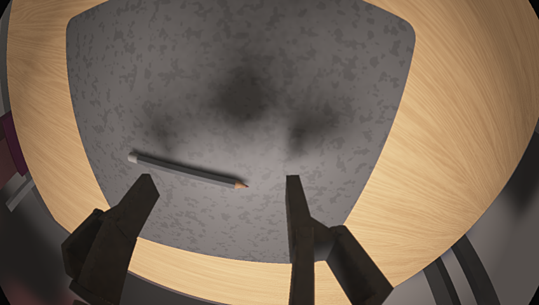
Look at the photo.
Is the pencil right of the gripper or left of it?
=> Left
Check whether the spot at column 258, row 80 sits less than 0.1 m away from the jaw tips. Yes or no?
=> Yes
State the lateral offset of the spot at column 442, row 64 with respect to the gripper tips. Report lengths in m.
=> Right 0.170 m
